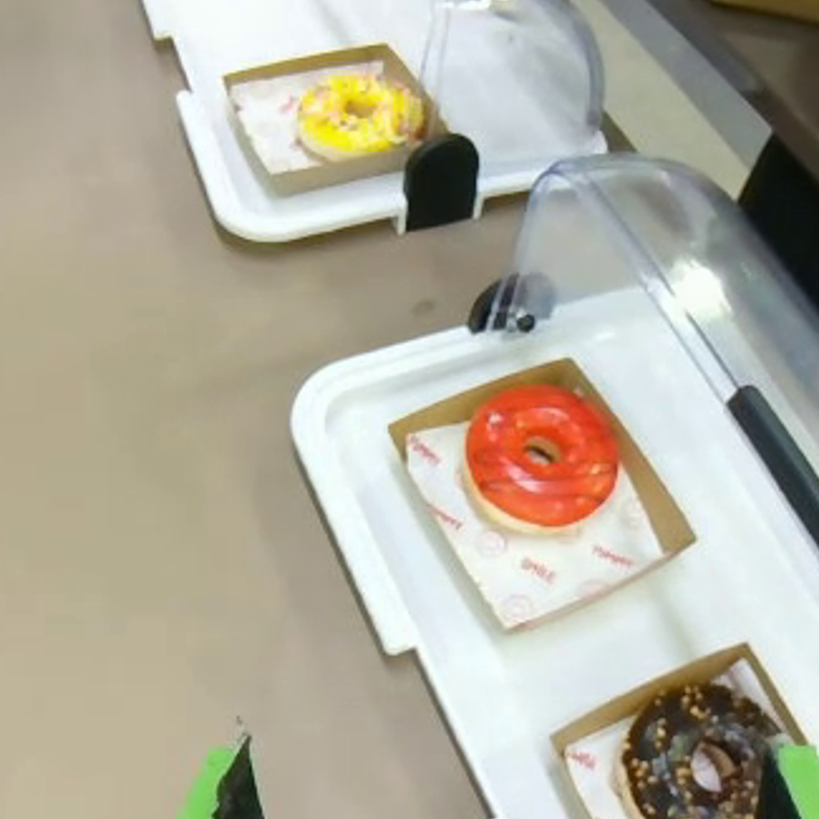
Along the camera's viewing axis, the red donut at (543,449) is 52.3 centimeters out.
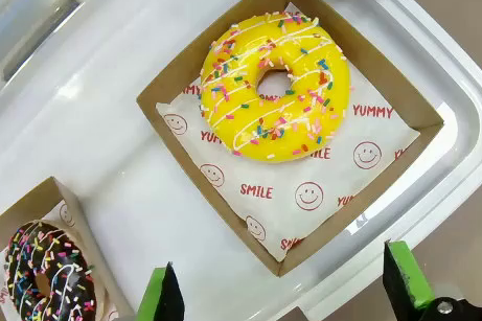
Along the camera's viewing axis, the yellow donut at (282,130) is 21.1 centimeters out.
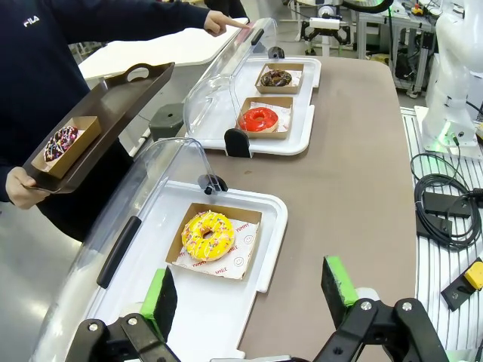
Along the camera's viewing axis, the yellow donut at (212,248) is 44.9 centimeters out.
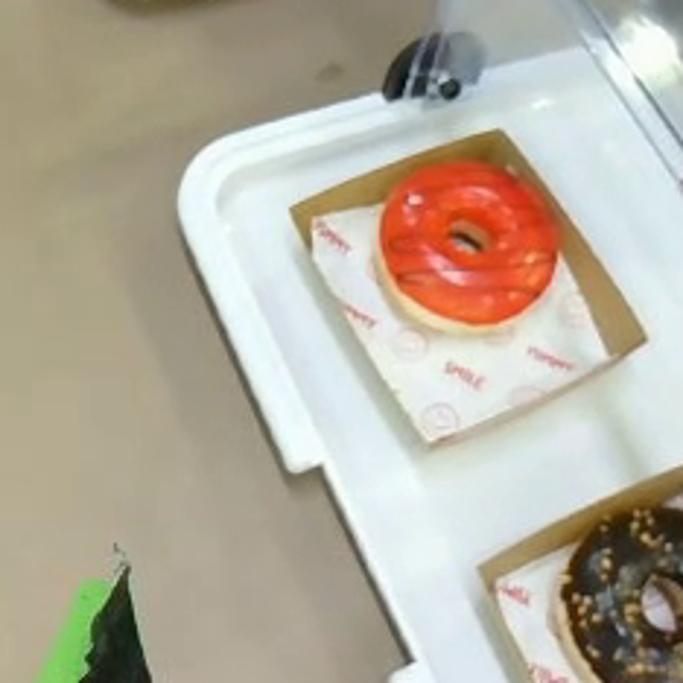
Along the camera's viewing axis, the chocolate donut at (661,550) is 45.7 centimeters out.
